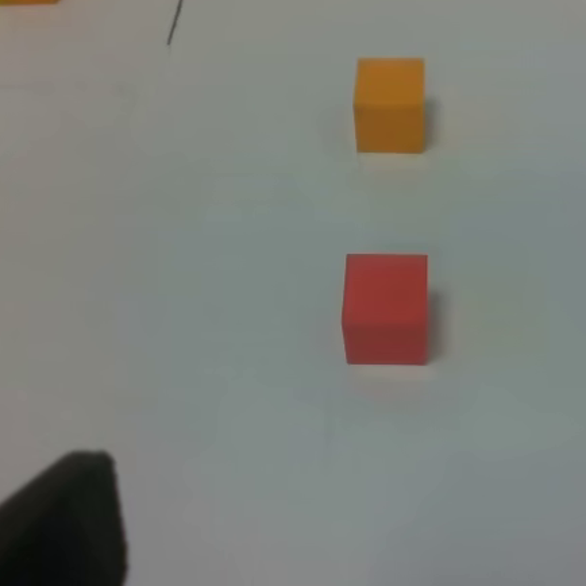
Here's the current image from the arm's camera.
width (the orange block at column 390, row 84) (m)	0.04
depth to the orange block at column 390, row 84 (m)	0.48
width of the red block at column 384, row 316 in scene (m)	0.04
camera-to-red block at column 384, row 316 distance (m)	0.39
